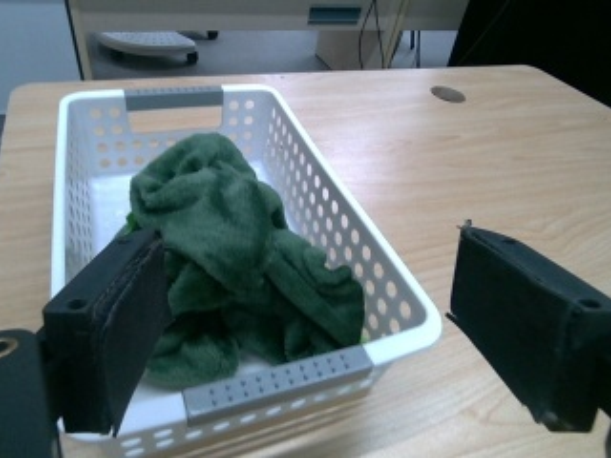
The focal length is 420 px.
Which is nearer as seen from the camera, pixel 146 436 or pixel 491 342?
pixel 491 342

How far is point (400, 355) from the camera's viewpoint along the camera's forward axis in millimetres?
188

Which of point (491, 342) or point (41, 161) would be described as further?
point (41, 161)

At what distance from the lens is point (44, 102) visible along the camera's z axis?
420 mm

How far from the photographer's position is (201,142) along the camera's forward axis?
284 millimetres

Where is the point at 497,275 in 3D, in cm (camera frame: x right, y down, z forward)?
(3.9, 1.0, 8.8)

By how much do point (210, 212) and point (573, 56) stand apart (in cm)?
135.1

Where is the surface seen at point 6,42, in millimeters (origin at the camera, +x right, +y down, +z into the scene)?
(-889, -555, 1148)

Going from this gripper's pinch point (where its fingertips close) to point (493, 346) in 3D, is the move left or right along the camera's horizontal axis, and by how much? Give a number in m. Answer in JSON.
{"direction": "right", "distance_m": 0.040}

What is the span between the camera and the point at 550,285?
7.6 cm

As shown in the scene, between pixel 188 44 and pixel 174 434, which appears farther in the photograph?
pixel 188 44

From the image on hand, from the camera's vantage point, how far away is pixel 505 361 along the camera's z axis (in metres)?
0.087

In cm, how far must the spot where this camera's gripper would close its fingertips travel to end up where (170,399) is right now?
8.6

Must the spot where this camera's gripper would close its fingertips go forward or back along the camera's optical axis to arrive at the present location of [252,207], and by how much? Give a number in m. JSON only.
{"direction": "forward", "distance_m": 0.112}

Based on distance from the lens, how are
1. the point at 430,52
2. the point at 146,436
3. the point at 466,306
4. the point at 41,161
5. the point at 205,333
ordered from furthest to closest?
the point at 430,52 > the point at 41,161 > the point at 205,333 > the point at 146,436 > the point at 466,306

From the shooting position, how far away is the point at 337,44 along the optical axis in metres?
1.894

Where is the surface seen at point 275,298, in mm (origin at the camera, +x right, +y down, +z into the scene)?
(-18, 41, 241)

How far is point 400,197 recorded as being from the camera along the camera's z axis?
0.399 m

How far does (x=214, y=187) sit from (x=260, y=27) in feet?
4.298

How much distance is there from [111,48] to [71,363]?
6.817 feet

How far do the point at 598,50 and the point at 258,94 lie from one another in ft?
3.893

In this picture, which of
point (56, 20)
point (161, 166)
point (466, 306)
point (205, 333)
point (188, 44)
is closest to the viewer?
point (466, 306)

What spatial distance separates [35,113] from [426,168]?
1.343ft

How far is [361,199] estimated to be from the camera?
0.387 meters

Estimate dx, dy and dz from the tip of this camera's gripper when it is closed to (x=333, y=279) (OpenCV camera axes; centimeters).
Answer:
(1.6, 2.1, 11.9)

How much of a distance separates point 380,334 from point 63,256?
176 mm

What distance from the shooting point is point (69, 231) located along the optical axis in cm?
21.5
